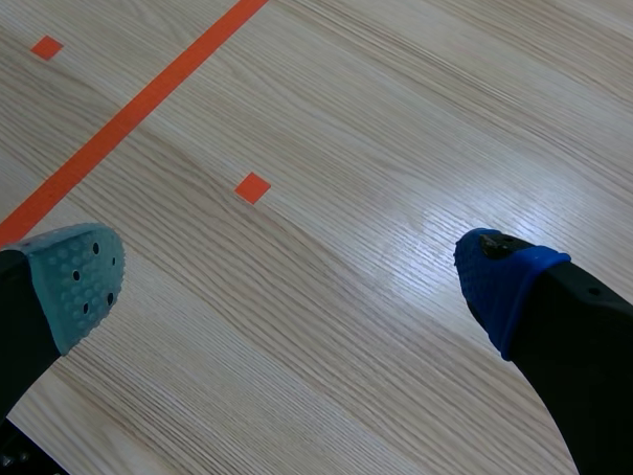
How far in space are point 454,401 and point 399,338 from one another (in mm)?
52

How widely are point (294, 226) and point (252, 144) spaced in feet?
0.246

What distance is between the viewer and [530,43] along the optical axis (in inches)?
14.19

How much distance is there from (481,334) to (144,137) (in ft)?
0.939

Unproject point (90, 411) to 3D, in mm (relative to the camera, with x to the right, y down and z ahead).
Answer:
(-139, 107, 254)

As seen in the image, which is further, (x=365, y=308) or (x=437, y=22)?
(x=437, y=22)

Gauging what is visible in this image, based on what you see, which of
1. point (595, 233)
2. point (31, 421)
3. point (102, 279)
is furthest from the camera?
point (595, 233)

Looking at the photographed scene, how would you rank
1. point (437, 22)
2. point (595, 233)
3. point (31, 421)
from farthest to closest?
1. point (437, 22)
2. point (595, 233)
3. point (31, 421)

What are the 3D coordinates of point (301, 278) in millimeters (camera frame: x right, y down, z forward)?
(-10, 29, 285)

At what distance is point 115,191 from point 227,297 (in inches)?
4.58

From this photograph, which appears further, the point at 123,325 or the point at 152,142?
the point at 152,142

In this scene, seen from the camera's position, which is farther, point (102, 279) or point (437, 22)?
point (437, 22)

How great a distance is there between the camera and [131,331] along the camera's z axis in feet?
0.887

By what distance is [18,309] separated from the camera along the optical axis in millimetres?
80

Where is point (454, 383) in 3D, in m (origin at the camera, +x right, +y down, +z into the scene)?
(0.090, 0.095, 0.265)

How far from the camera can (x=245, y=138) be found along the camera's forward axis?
319 mm

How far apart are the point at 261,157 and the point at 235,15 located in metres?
0.146

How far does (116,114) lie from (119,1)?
0.394 feet

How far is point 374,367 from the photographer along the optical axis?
267mm

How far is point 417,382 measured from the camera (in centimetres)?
26.5

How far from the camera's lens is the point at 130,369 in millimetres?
263

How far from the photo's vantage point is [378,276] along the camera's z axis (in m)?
0.287

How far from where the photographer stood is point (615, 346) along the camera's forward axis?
65 millimetres
